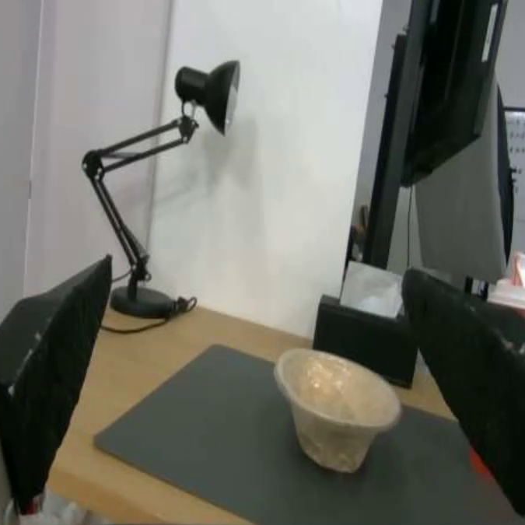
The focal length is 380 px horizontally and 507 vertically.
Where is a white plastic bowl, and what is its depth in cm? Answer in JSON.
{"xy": [342, 403], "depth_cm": 52.3}
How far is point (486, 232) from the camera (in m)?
1.664
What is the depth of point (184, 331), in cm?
81.9
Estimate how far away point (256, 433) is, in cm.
48.9
